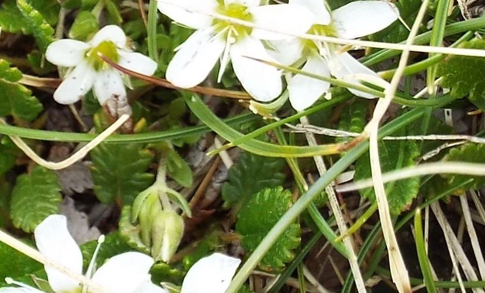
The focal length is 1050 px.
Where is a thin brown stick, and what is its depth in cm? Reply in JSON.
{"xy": [172, 86], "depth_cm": 14.4}
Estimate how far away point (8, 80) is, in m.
0.147
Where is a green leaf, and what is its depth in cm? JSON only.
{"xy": [264, 223], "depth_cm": 14.9}
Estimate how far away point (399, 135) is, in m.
0.149
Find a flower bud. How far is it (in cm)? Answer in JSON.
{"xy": [166, 234], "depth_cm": 14.3}
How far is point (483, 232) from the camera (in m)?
0.162
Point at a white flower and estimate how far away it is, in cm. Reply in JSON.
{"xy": [95, 65], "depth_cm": 14.7}
